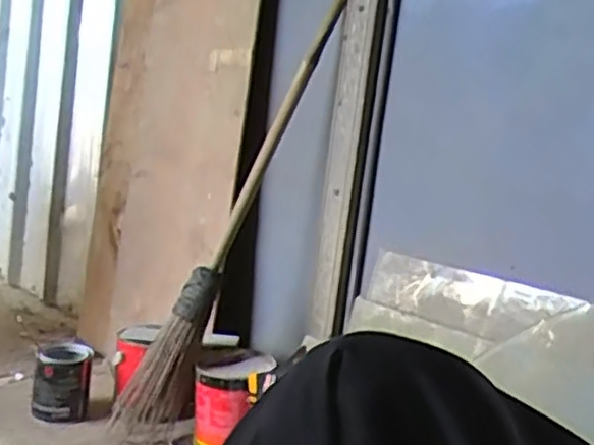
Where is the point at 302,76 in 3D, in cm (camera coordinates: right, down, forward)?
(1.0, -29.1, 140.6)

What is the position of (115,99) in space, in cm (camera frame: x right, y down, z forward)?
(-47.2, -32.1, 183.8)

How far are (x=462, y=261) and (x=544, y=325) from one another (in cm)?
18.0

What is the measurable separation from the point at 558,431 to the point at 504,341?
0.716 m

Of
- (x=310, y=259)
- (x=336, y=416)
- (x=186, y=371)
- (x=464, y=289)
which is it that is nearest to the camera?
(x=336, y=416)

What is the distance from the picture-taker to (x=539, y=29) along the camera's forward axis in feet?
3.612

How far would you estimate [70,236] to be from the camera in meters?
2.085

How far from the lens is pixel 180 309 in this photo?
4.220 ft

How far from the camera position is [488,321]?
1.129 meters

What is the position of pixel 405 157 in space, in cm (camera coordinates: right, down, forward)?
(19.7, -11.9, 128.2)

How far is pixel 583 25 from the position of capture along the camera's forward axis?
3.558 ft

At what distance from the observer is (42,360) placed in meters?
1.317

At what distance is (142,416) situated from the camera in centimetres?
128.4

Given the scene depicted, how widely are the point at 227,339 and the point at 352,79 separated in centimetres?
57.0

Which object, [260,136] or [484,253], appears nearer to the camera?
[484,253]

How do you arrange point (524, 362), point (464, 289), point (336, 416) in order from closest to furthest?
point (336, 416)
point (524, 362)
point (464, 289)

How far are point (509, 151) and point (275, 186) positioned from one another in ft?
1.473

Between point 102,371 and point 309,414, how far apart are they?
1298 mm

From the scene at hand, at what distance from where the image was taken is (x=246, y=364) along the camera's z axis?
1357 millimetres

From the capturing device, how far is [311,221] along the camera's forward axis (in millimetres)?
1428

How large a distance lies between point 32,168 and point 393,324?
1.704 meters

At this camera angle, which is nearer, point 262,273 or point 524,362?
point 524,362

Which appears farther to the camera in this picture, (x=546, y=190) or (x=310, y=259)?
(x=310, y=259)
